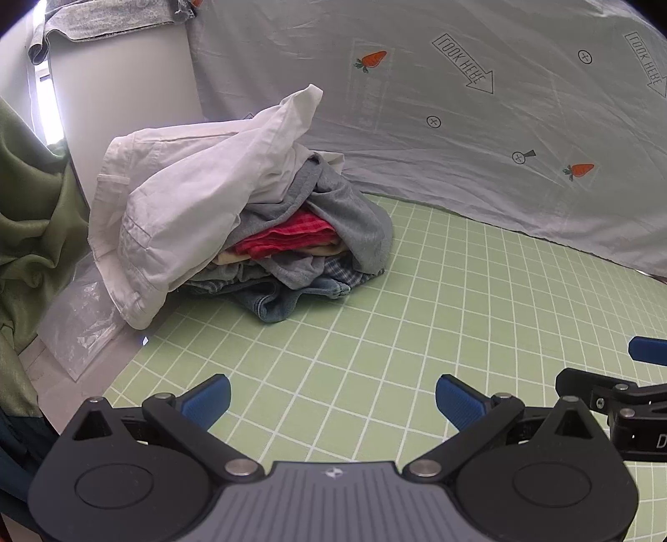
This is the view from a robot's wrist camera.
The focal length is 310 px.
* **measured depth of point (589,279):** 44.5 centimeters
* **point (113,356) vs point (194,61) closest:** point (113,356)
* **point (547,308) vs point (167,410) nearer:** point (167,410)
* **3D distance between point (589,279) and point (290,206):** 55.0 centimeters
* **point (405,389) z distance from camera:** 30.5 centimeters
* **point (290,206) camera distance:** 35.2 centimeters
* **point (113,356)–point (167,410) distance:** 35.3 centimeters
